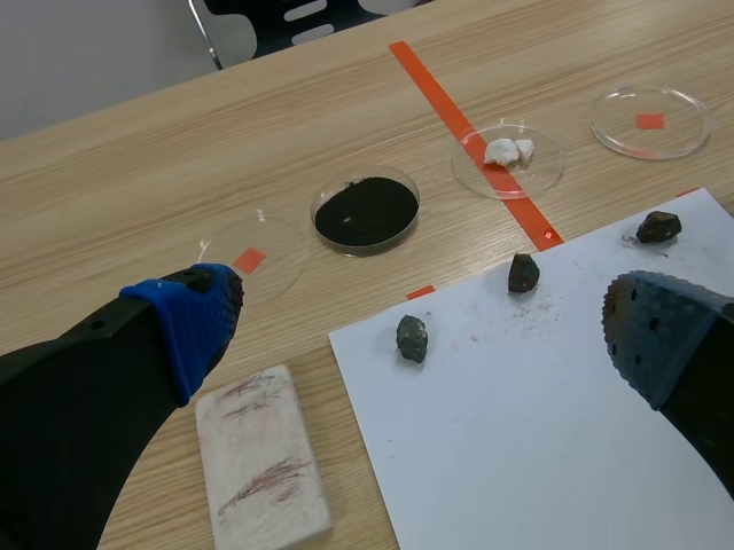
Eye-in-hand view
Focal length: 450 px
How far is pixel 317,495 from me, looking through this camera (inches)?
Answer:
The depth is 9.5 inches.
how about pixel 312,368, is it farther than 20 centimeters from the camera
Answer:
Yes.
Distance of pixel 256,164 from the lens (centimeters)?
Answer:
I'd say 42.1 centimeters.
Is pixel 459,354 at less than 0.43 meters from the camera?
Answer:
Yes.
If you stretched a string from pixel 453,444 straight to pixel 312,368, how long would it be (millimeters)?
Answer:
About 101 millimeters apart.
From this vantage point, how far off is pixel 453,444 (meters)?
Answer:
0.259 meters, roughly.
